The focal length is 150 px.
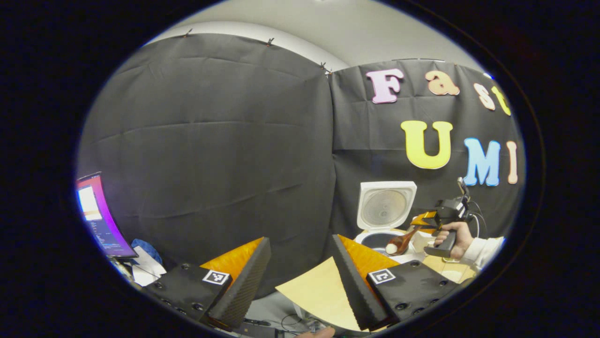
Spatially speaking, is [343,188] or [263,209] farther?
[343,188]

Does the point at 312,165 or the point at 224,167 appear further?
the point at 312,165

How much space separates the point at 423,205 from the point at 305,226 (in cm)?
85.3

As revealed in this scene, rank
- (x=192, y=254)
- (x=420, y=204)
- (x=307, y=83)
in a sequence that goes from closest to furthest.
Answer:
(x=192, y=254), (x=420, y=204), (x=307, y=83)

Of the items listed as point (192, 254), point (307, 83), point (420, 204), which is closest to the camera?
point (192, 254)

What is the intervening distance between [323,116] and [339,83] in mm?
451

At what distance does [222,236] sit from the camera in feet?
1.988

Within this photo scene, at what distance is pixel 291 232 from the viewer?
0.915 meters

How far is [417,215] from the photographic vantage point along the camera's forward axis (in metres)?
0.754

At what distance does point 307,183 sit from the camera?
3.270 feet

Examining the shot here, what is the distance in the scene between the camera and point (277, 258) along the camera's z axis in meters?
0.841

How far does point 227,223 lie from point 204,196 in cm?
18.8

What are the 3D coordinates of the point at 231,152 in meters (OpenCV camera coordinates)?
(-0.328, -0.102, 0.642)

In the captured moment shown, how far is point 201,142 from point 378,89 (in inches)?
48.44

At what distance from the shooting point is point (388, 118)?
0.870 metres

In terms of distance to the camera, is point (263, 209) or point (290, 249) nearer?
point (263, 209)

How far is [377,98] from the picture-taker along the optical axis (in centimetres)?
90.6

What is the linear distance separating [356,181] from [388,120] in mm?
580

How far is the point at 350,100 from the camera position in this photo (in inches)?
41.93

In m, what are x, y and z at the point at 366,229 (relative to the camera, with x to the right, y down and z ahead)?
(0.316, 0.316, 0.625)

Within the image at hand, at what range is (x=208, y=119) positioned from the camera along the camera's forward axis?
21.56 inches

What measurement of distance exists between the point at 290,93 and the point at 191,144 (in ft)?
2.314

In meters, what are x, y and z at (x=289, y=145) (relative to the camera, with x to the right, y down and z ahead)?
(-0.069, -0.175, 0.883)
